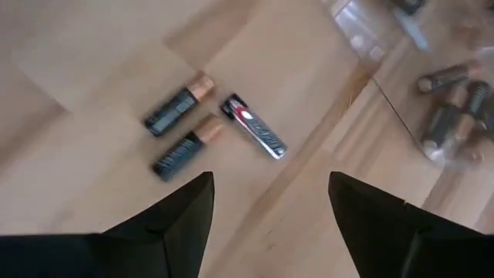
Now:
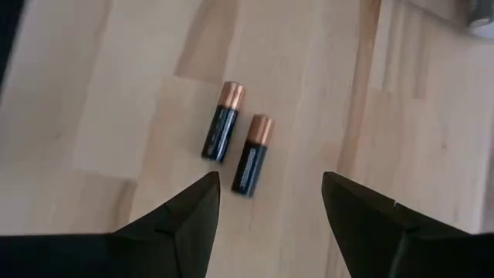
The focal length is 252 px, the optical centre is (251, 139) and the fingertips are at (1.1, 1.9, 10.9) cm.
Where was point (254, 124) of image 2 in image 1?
[205, 120]
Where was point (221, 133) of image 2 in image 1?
[171, 110]
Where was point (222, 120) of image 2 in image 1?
[178, 100]
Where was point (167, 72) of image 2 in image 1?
[158, 36]
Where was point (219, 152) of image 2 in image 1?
[160, 126]
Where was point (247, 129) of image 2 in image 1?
[197, 121]
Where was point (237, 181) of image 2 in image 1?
[160, 159]
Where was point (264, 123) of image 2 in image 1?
[215, 123]
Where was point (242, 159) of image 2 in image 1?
[177, 143]
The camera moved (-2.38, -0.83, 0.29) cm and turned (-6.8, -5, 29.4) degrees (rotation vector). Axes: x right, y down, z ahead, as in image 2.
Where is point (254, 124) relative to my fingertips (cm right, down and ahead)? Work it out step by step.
In image 1: (205, 120)
Lens distortion: small
Corrected for the turn = (205, 120) rotated by (6.8, 5, -29.4) degrees = (215, 111)
Shift in x = 215 - 254 = -39 px
Pixels from centre = 215 - 251 = -36 px
Depth = (focal length * move right - pixels from centre * move ahead) / shift = (252 * (-2.38) - (-36) * 0.29) / (-39) = (-599.76 - (-10.44)) / (-39) = -589.32 / (-39) = 15.1 cm
Right of the camera = (x - centre x) * depth / focal length = (254 - 251) * 15.1 / 252 = 0.2 cm
Down from the camera = (y - centre y) * depth / focal length = (124 - 139) * 15.1 / 252 = -0.9 cm
Offset = (right, down, depth) - fingertips = (0.2, -0.9, 15.1) - (1.1, 1.9, 10.9) = (-0.9, -2.8, 4.2) cm
Between the fingers? no
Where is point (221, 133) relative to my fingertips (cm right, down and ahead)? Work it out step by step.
In image 1: (171, 110)
Lens distortion: small
Corrected for the turn = (171, 110) rotated by (6.8, 5, -29.4) degrees = (182, 119)
Shift in x = 182 - 221 = -39 px
Pixels from centre = 182 - 251 = -69 px
Depth = (focal length * move right - pixels from centre * move ahead) / shift = (252 * (-2.38) - (-69) * 0.29) / (-39) = (-599.76 - (-20.01)) / (-39) = -579.75 / (-39) = 14.9 cm
Right of the camera = (x - centre x) * depth / focal length = (221 - 251) * 14.9 / 252 = -1.8 cm
Down from the camera = (y - centre y) * depth / focal length = (133 - 139) * 14.9 / 252 = -0.4 cm
Offset = (right, down, depth) - fingertips = (-1.8, -0.4, 14.9) - (1.1, 1.9, 10.9) = (-2.9, -2.3, 4.0) cm
Between the fingers? no
